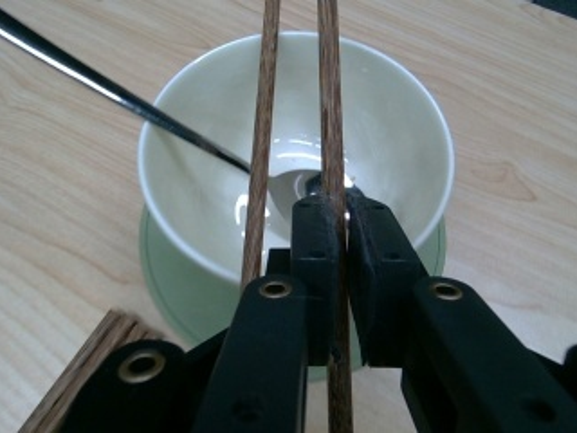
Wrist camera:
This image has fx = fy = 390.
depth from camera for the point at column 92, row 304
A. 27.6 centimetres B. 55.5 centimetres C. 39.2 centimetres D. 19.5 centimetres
D
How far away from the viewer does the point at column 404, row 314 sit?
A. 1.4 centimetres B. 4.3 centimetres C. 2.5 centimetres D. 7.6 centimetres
D
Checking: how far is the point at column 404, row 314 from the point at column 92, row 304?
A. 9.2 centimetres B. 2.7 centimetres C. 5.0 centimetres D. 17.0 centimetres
D
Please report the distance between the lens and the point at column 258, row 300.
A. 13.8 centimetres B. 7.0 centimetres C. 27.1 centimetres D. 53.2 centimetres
B
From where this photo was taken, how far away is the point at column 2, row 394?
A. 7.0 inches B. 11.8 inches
A
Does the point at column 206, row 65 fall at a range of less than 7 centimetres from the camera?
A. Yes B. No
B
